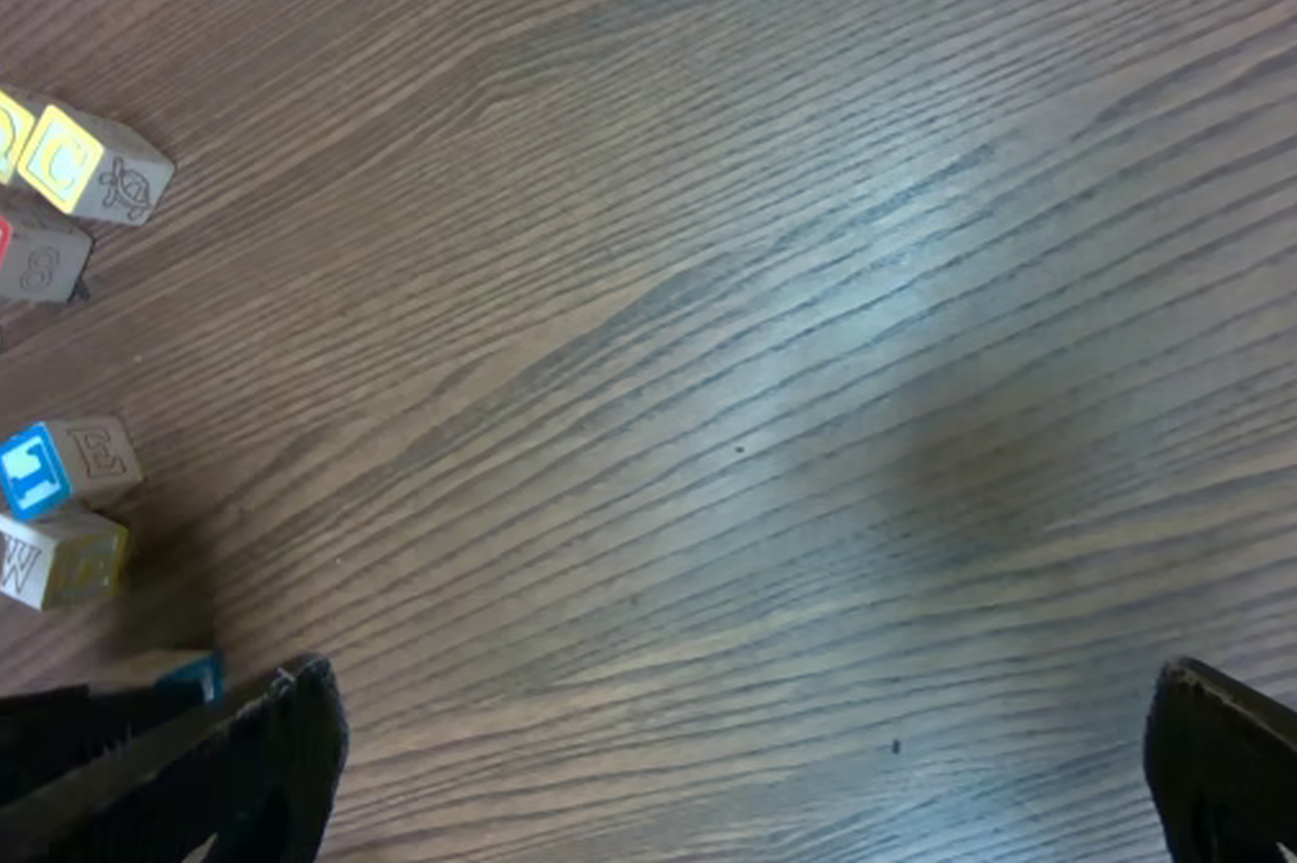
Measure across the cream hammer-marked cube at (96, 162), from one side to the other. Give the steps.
Physical span ≈ 3.7 cm
Edges: (71, 214), (115, 125)
Span in pixels = √((115 - 71)² + (214 - 125)²) = 99 px
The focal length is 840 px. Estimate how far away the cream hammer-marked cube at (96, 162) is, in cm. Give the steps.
Distance = focal length · physical span / span in pixels = 840 · 3.7 / 99 = 31.4 cm
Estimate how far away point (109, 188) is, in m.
0.305
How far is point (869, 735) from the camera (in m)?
0.276
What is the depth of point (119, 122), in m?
0.328
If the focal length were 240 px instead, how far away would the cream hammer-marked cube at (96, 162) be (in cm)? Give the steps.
Distance = focal length · physical span / span in pixels = 240 · 3.7 / 99 = 9.0 cm
